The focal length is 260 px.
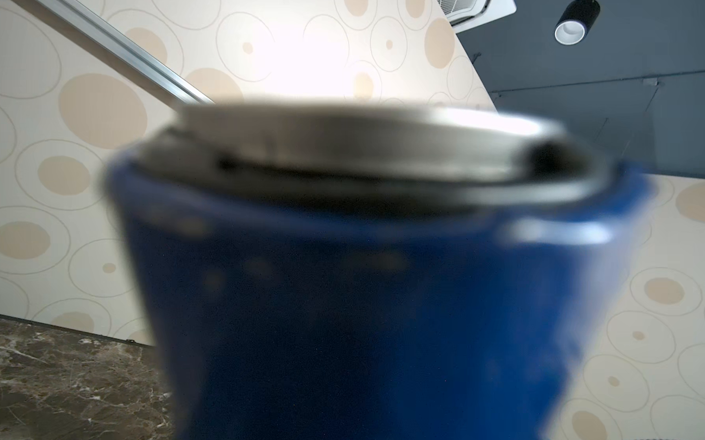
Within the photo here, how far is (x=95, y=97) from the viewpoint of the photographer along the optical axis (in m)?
0.397

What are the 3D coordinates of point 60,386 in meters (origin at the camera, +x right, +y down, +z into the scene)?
(-0.396, 0.211, 0.356)

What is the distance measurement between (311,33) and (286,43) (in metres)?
0.056

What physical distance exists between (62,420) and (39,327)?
0.168 meters

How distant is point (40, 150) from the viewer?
1.264ft

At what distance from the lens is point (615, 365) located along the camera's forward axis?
60.3 centimetres

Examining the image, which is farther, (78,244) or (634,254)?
(634,254)

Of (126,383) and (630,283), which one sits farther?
(630,283)

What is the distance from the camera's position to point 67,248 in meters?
0.430

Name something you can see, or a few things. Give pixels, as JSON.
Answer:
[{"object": "steel lid", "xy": [364, 138]}]

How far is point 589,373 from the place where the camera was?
0.628 meters

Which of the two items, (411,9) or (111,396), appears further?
(411,9)

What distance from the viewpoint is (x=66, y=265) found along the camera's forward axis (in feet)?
1.429

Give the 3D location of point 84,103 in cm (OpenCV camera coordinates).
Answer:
(-40.9, -16.7, 39.3)

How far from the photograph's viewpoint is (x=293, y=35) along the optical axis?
50.7 cm

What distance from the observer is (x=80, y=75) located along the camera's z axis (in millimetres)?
382

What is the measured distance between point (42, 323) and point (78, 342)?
0.074m

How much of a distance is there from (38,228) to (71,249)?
5.0cm
